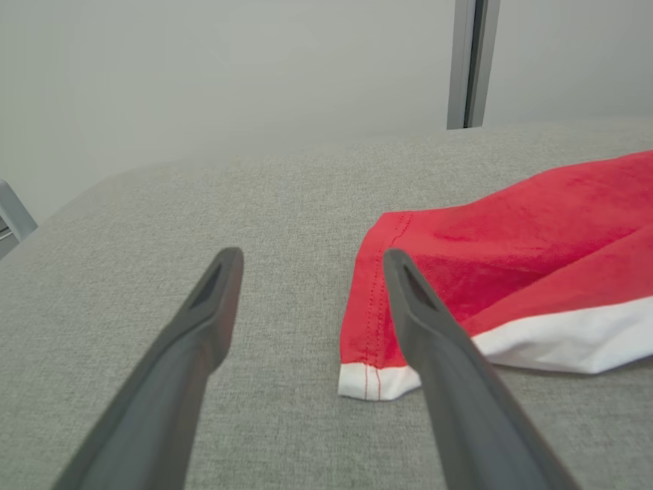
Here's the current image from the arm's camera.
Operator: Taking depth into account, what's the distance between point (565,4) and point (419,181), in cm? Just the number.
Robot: 48.3
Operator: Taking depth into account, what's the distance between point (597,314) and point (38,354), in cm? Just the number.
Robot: 29.3
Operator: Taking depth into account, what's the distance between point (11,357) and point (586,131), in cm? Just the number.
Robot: 47.8
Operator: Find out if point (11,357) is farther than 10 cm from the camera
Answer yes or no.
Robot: Yes.
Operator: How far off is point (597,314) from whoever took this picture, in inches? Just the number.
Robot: 6.0
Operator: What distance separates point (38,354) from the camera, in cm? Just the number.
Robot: 21.2
